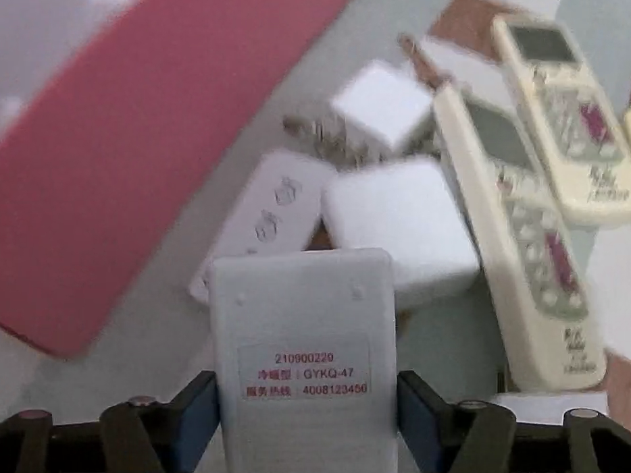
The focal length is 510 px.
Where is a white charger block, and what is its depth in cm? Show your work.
Position in the image: (399, 208)
Endpoints: (373, 167), (425, 302)
Apparent span = √((425 - 373)² + (302 - 167)²) = 145 px
True span ≈ 6.0 cm
Depth = focal length × true span / apparent span = 510 × 6.0 / 145 = 21.1 cm
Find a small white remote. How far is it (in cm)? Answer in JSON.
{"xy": [553, 342], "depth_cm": 16.9}
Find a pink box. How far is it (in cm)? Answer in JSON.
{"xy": [140, 1], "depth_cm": 15.2}
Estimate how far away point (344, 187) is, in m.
0.207
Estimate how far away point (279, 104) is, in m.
0.264
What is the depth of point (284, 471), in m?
0.127
